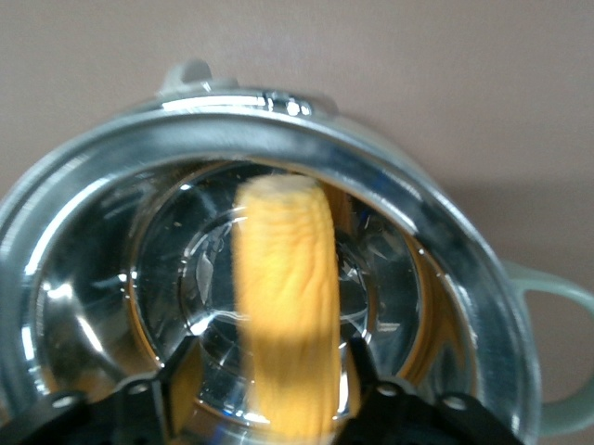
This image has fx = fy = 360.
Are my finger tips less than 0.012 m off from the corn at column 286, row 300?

no

